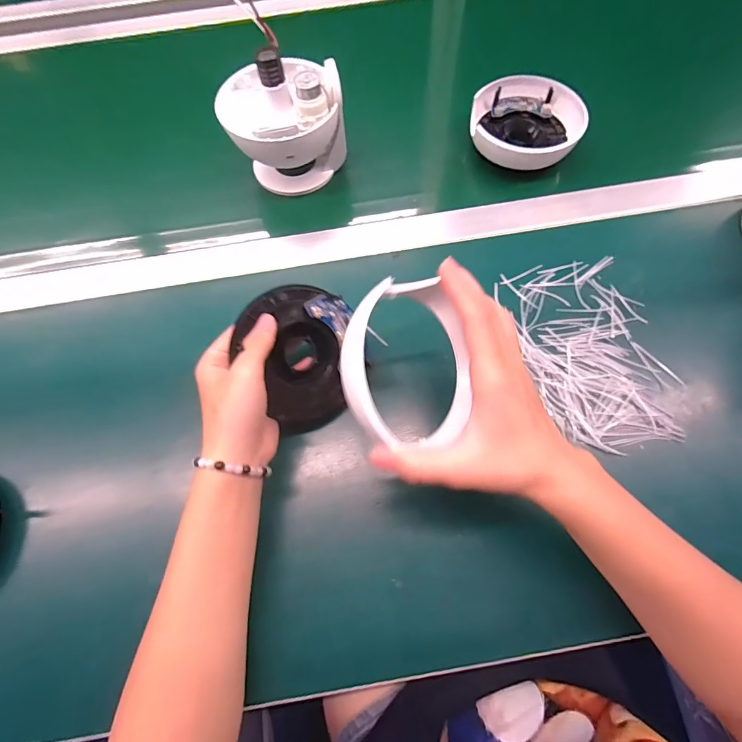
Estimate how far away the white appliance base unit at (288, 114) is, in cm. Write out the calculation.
Edge pixels: (280, 57), (280, 195)
Physical size ≈ 14.1 cm
Size in pixels = 195 - 57 = 138 px
Focal length ≈ 380 px
Distance from the camera = focal length · physical size / size in pixels = 380 · 14.1 / 138 = 38.8 cm
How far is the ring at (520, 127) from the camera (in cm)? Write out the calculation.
Edge pixels: (469, 122), (589, 122)
Physical size ≈ 12.8 cm
Size in pixels = 589 - 469 = 120 px
Distance from the camera = focal length · physical size / size in pixels = 380 · 12.8 / 120 = 40.5 cm
